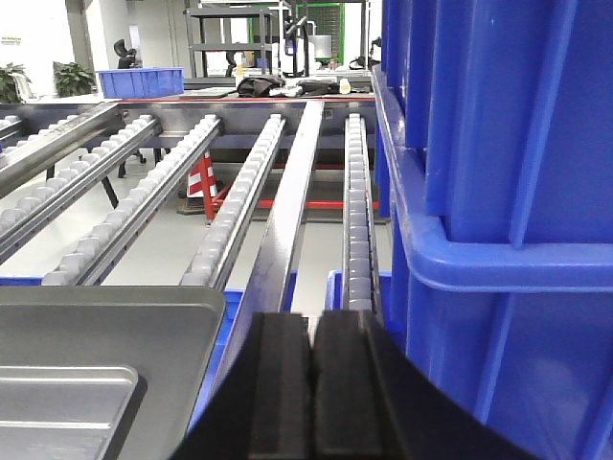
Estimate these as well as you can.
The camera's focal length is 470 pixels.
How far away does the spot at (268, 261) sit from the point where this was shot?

approximately 48.8cm

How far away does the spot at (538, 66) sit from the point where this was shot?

approximately 19.0cm

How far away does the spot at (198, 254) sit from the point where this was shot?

approximately 56.1cm

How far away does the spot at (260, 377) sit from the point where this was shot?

approximately 8.7cm

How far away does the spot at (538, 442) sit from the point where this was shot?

approximately 27.4cm

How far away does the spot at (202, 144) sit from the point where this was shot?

approximately 98.3cm

